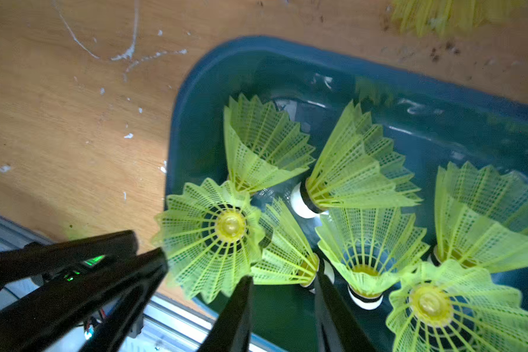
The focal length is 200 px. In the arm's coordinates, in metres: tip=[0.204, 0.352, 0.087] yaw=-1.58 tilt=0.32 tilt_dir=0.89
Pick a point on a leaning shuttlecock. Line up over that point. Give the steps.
Leaning shuttlecock: pixel (283, 243)
Spot straight below the gripper: (296, 228)
Offset right in the image ≈ -0.008 m
Offset up in the image ≈ -0.009 m
Image right, in the arm's axes = (cos(yaw), sin(yaw)) = (cos(-1.58), sin(-1.58)) = (-0.009, -1.000)
Image up, in the arm's axes = (-sin(yaw), cos(yaw)) = (1.000, -0.009)
Move = offset right · image right + offset up · image up = -0.008 · (-0.009, -1.000) + (-0.009) · (1.000, -0.009) = (-0.009, 0.008) m
Goal = tip + move = (0.204, 0.352) + (-0.009, 0.008) = (0.195, 0.360) m
Length of the move = √((-0.009)² + 0.008²) = 0.012 m
Lined up before moving (within 0.02 m)? 0.012 < 0.02, so yes
